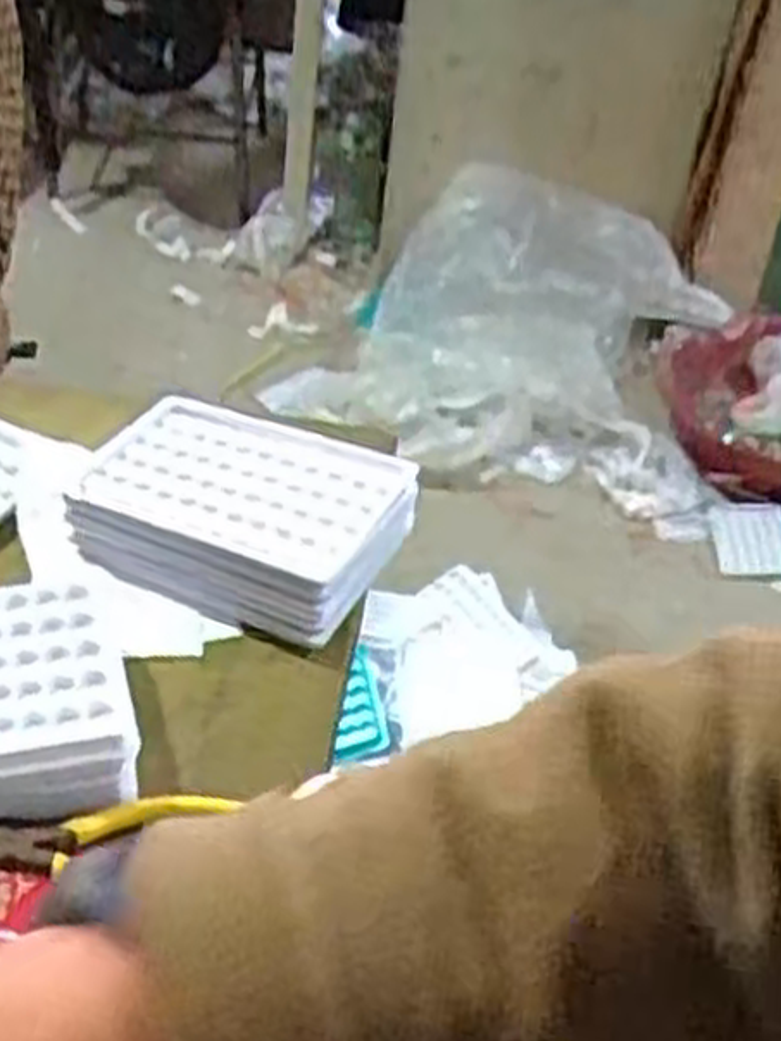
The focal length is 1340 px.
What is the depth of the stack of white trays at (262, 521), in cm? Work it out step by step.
Opposite edges: (80, 474), (388, 564)
Real size ≈ 14.0 cm
Apparent size = sqrt((388 - 80)^2 + (564 - 474)^2) = 321 px
Distance from the camera = focal length * real size / apparent size = 1340 * 14.0 / 321 = 58.4 cm
